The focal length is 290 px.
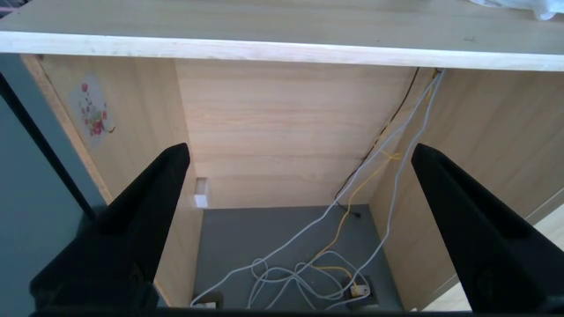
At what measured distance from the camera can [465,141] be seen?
0.756 metres

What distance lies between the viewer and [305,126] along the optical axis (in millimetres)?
949

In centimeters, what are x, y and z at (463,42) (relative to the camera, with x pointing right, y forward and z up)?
(17.7, 29.3, 12.6)

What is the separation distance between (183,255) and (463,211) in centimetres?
87.3

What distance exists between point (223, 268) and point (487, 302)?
3.526 ft

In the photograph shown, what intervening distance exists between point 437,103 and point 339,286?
0.693 m

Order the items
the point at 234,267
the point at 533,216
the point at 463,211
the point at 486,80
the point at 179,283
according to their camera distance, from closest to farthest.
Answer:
the point at 463,211 → the point at 533,216 → the point at 486,80 → the point at 179,283 → the point at 234,267

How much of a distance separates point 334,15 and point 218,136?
680 mm

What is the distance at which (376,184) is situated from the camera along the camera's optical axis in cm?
119.5

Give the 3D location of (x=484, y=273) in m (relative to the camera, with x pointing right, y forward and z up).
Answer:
(0.059, 0.089, -0.030)

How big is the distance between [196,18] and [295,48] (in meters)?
0.097

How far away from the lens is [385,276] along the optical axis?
3.672 feet

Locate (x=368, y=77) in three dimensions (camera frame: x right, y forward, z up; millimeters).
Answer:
(242, 844, 262)

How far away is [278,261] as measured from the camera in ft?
3.641

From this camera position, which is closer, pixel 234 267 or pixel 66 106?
pixel 66 106

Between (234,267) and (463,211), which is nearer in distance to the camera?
(463,211)

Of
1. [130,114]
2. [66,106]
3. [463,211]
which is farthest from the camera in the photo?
[130,114]

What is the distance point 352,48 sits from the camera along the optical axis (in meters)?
0.262

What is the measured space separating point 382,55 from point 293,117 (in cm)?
65.6

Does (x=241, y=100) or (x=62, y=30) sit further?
(x=241, y=100)

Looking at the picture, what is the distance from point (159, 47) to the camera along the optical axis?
243 mm

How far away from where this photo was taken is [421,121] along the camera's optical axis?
35.87 inches

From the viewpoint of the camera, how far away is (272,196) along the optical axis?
47.28 inches
